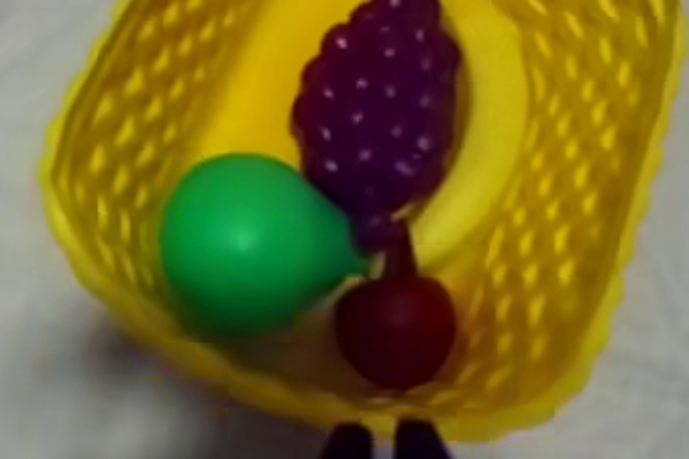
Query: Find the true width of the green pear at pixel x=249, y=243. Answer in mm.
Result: 65 mm
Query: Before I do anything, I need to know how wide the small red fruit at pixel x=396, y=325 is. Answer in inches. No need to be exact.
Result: Looks like 2 in.
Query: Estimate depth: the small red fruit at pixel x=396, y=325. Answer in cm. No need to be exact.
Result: About 29 cm.
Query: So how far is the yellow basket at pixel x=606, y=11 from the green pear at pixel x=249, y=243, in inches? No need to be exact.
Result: They're about 7 in apart.
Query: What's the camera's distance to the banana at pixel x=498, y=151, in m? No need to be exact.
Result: Depth: 0.31 m.
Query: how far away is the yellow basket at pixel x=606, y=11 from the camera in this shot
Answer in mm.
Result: 299 mm from the camera.
